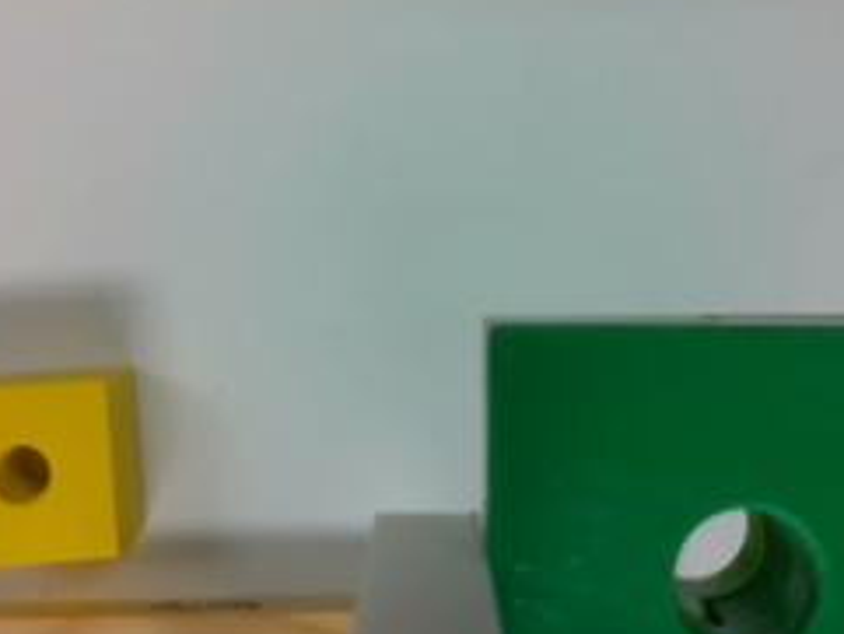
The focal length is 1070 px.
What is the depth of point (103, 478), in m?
0.28
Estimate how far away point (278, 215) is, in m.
0.30
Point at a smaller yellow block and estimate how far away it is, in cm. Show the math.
Position in the image: (33, 453)
Edges: (26, 378), (40, 563)
Size in the image = √((40 - 26)² + (563 - 378)²) = 186 px
True size ≈ 5.0 cm
Depth = focal length × true size / size in the image = 1070 × 5.0 / 186 = 28.8 cm
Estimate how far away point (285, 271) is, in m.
0.31
